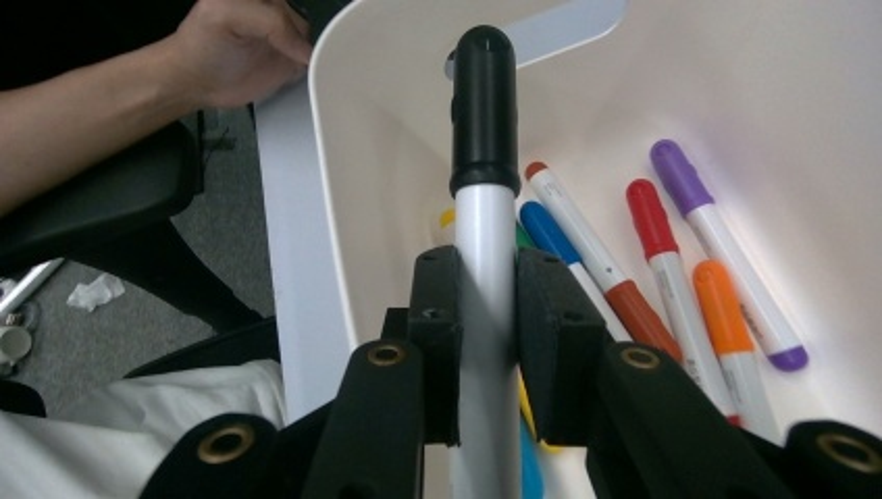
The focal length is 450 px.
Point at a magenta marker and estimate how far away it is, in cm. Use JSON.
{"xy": [776, 337], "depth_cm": 20.8}
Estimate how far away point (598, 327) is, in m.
0.073
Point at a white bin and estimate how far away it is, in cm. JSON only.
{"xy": [743, 77], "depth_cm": 20.4}
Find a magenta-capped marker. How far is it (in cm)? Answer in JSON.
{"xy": [675, 171], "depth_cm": 24.6}
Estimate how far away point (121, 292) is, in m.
1.154
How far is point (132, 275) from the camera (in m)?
0.422
